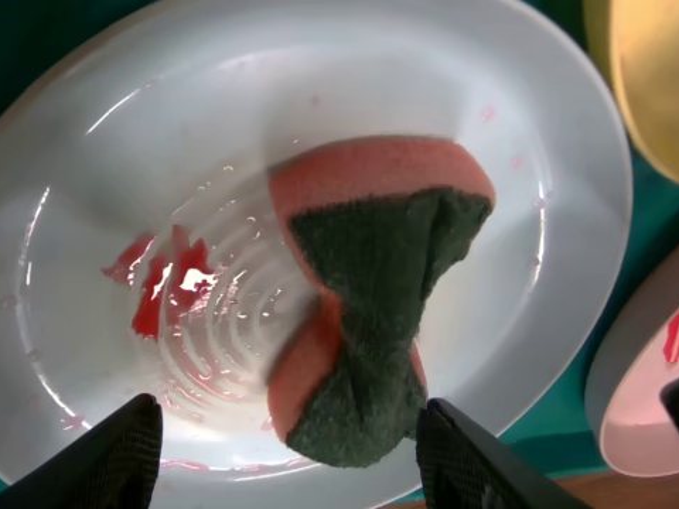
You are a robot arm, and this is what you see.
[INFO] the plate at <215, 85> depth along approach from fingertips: 38 millimeters.
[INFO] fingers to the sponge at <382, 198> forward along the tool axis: 22 millimeters.
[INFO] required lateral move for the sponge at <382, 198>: Right.
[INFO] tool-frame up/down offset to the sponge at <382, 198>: Up 40 millimeters.
